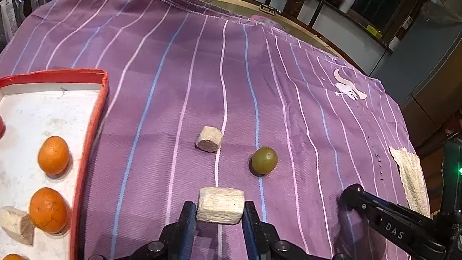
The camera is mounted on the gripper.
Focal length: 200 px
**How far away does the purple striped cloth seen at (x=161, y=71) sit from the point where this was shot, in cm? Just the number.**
24.0

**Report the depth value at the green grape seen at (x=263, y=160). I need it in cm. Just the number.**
19.2

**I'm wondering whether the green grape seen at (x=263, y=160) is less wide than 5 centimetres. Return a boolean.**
True

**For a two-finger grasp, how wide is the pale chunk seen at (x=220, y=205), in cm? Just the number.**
2.6

